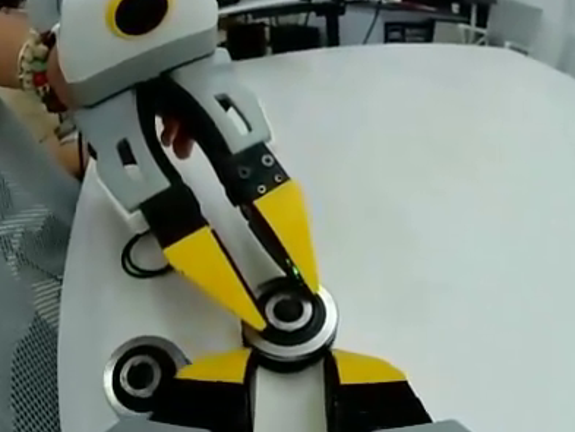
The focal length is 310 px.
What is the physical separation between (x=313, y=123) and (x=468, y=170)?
0.156 meters

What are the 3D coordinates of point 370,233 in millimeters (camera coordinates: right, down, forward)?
(51, 11, 184)

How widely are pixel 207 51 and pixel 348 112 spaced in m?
0.216

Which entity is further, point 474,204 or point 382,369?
point 474,204

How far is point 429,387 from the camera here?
111mm

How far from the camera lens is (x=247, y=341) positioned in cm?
12.6

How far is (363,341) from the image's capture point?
13.2 centimetres

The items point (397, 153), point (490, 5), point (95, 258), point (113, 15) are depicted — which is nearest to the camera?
point (113, 15)

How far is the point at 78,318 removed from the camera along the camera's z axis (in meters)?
0.145

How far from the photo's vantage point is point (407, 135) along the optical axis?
0.273 meters

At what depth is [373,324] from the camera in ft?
0.455

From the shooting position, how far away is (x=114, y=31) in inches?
3.48

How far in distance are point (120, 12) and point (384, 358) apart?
179 mm

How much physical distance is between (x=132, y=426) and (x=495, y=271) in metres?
0.186

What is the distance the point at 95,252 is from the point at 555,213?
346 millimetres

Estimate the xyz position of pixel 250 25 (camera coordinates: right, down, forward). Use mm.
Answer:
(-427, -2171, 3052)

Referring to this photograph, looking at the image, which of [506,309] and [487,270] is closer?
[506,309]

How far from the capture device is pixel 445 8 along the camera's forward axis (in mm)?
2086

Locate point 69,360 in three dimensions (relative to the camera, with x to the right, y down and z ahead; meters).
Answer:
(-0.118, 0.081, 0.124)

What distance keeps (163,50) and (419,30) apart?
2293mm

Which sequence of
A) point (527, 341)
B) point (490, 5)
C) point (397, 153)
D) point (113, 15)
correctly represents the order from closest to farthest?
point (113, 15), point (527, 341), point (397, 153), point (490, 5)

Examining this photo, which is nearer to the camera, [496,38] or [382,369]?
[382,369]

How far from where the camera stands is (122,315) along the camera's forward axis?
5.84 inches
